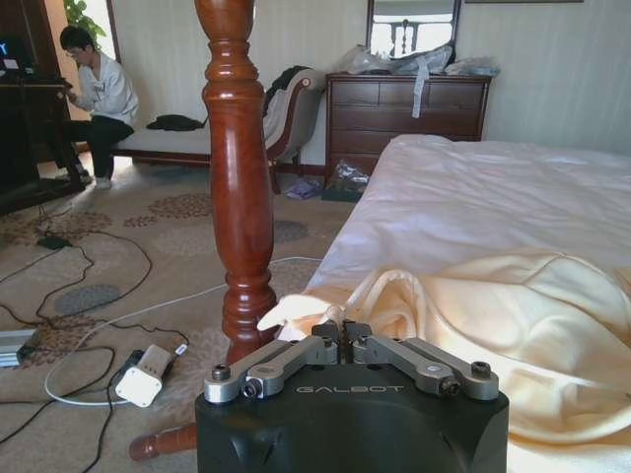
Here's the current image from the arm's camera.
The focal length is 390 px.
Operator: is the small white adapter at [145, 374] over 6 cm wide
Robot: Yes
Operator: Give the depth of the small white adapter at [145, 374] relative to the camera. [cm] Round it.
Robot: 104 cm
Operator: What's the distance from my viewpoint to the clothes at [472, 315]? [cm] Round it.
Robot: 27 cm
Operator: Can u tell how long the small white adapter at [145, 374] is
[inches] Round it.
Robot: 7 in
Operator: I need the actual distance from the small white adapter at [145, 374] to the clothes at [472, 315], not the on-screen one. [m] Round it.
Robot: 1.01 m
